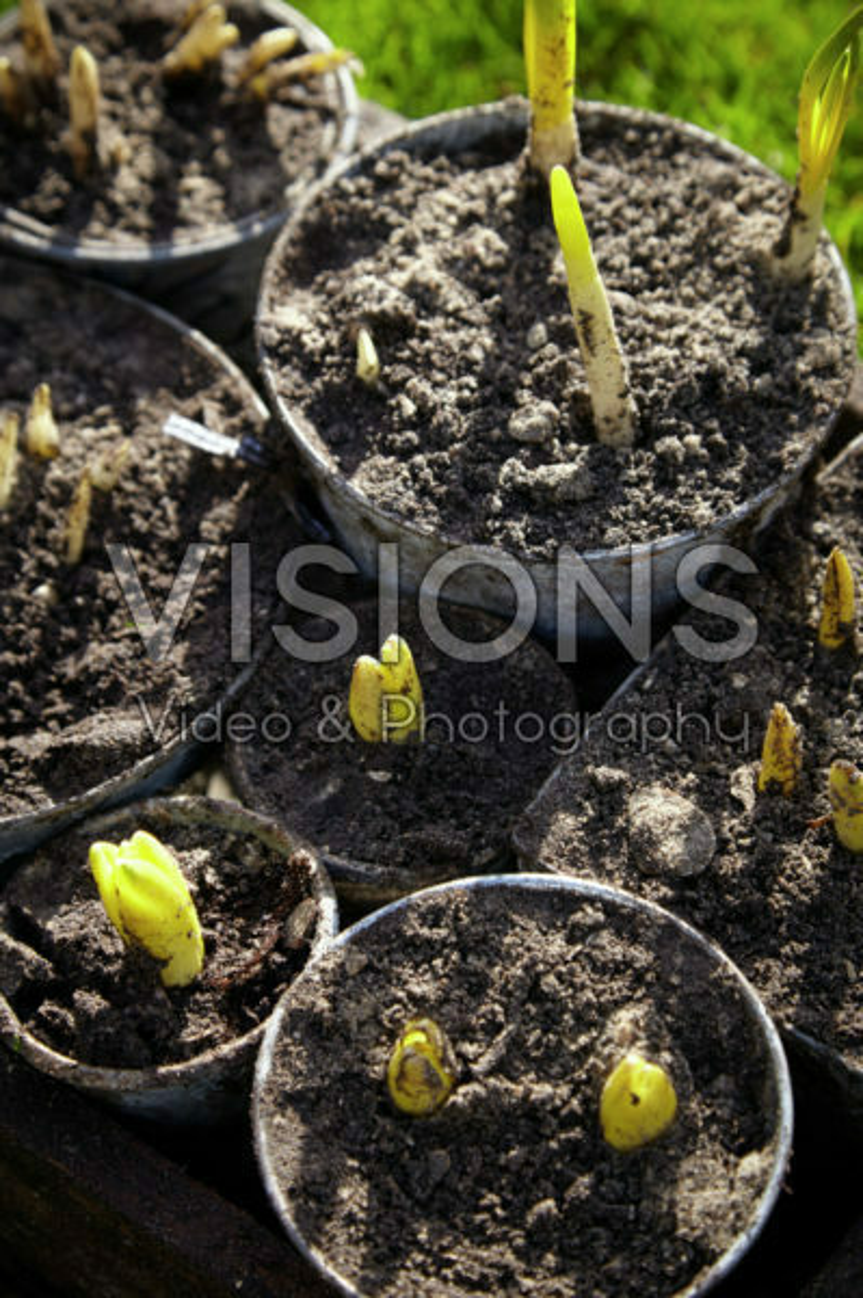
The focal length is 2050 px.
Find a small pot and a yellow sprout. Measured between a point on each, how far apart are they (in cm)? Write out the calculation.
Small pot: at (407, 782), depth ~ 61.8 cm
Yellow sprout: at (593, 321), depth ~ 60.4 cm
Difference in the image plane ~ 14.8 cm
Depth difference = 61.8 - 60.4 = 1.4 cm
Total distance = sqrt(difference in the image plane**2 + depth difference**2) = sqrt(14.8**2 + 1.4**2) = 14.9 cm
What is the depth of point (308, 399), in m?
0.651
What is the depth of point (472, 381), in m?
0.639
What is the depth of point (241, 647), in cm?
64.5
